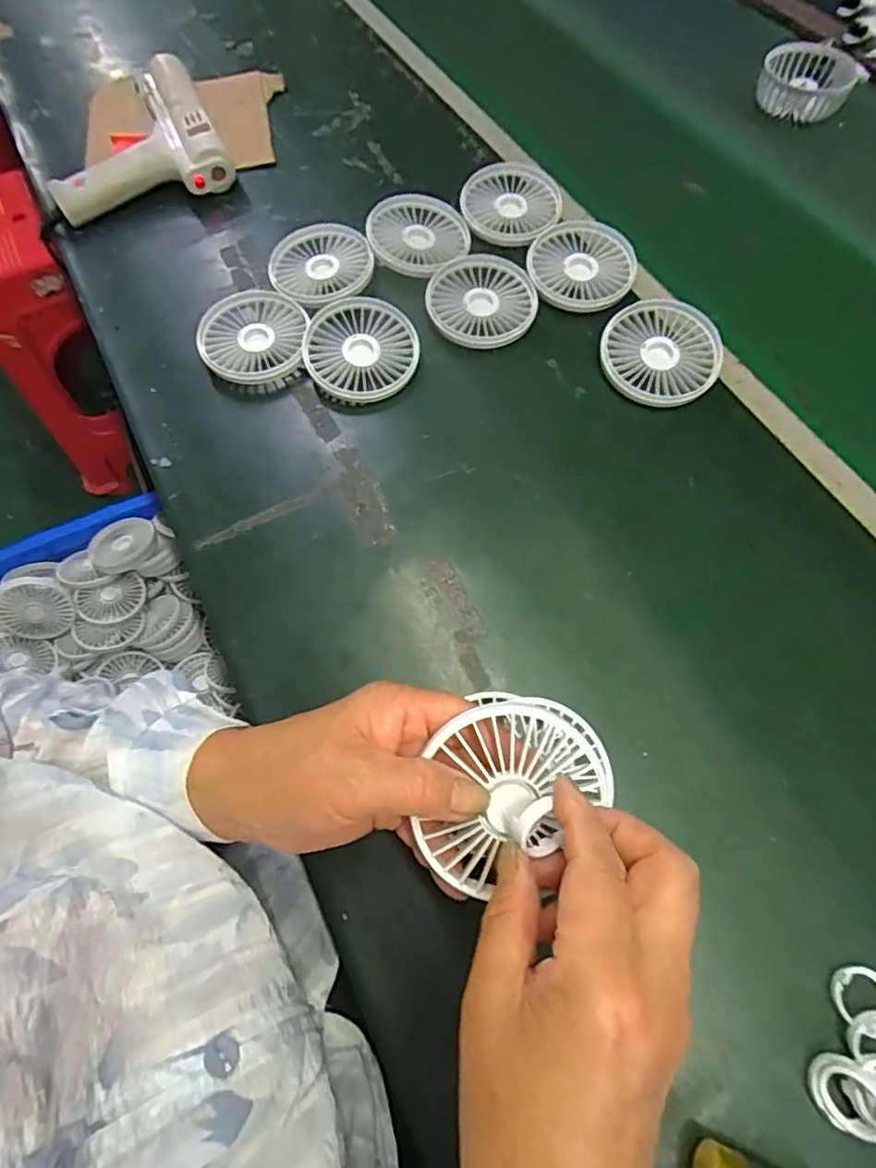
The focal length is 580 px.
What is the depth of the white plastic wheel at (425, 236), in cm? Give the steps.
Opposite edges: (365, 234), (471, 234)
Physical size across the view: about 9.2 cm
Size in the image = 471 - 365 = 106 px
Distance = focal length * physical size / size in the image = 580 * 9.2 / 106 = 50.3 cm
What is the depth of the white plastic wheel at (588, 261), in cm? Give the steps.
Opposite edges: (526, 266), (638, 266)
Physical size across the view: about 9.5 cm
Size in the image = 638 - 526 = 112 px
Distance = focal length * physical size / size in the image = 580 * 9.5 / 112 = 49.2 cm
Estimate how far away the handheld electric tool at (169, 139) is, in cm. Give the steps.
Opposite edges: (48, 192), (207, 114)
Physical size across the view: about 17.7 cm
Size in the image = sqrt((207 - 48)^2 + (192 - 114)^2) = 177 px
Distance = focal length * physical size / size in the image = 580 * 17.7 / 177 = 58.0 cm
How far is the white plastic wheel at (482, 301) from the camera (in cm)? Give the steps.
Opposite edges: (424, 301), (539, 301)
Physical size across the view: about 9.5 cm
Size in the image = 539 - 424 = 115 px
Distance = focal length * physical size / size in the image = 580 * 9.5 / 115 = 47.9 cm
